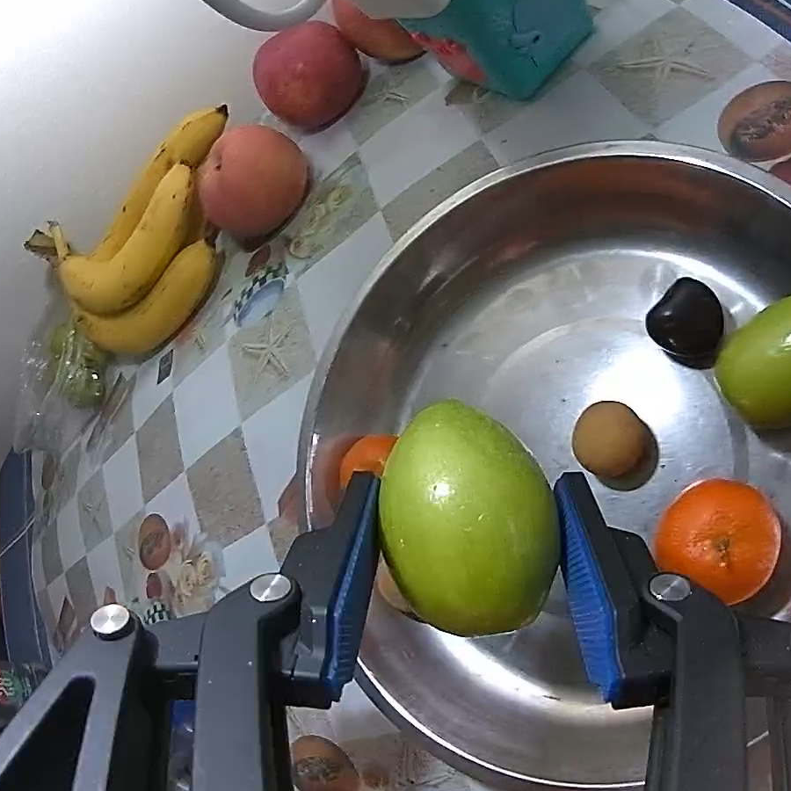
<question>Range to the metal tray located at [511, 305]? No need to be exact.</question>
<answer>The depth of the metal tray located at [511, 305] is 22 cm.</answer>
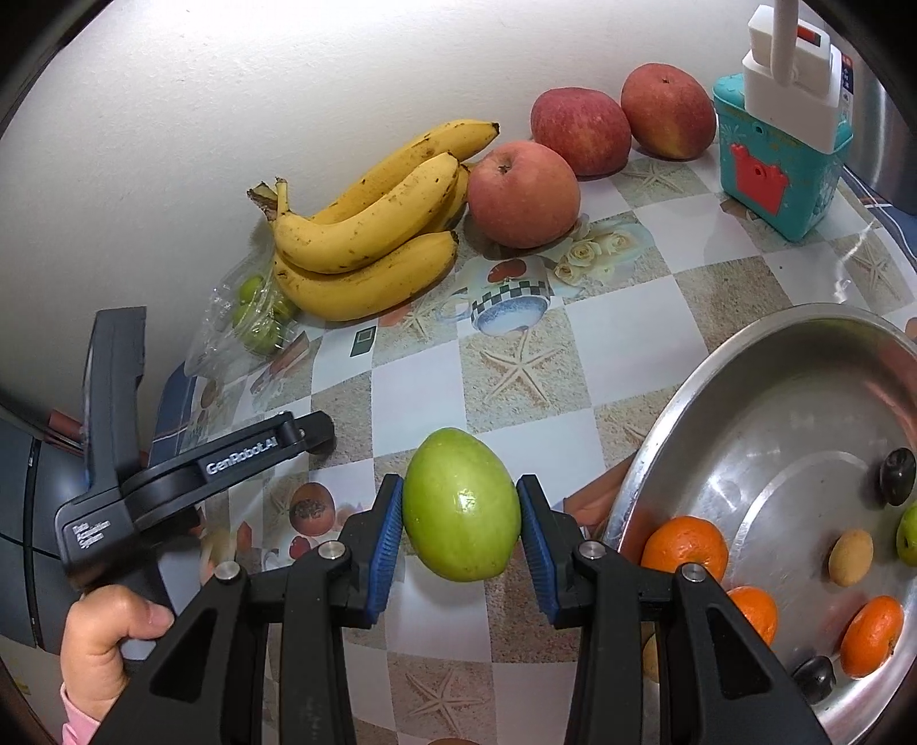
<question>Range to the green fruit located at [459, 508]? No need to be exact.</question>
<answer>The depth of the green fruit located at [459, 508] is 10 cm.</answer>
